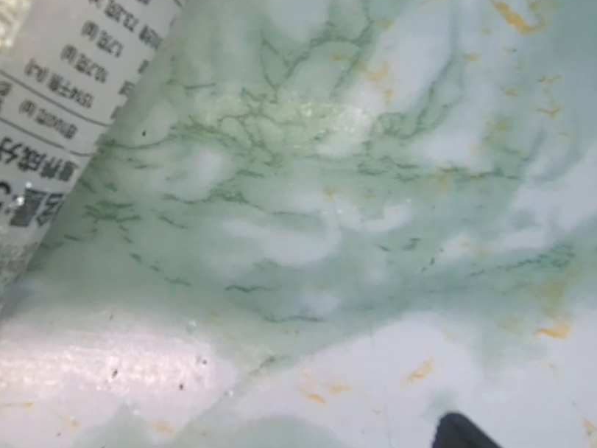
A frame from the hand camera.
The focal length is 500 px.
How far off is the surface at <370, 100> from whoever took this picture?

12.8 centimetres

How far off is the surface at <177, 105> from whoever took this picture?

11.5 centimetres

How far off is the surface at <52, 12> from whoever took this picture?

7.5 centimetres

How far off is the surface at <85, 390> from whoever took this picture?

12.7 centimetres

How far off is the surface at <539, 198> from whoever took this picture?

14.7 centimetres

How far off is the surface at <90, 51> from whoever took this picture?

8.1 centimetres

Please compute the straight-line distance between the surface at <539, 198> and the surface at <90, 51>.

12.0 centimetres

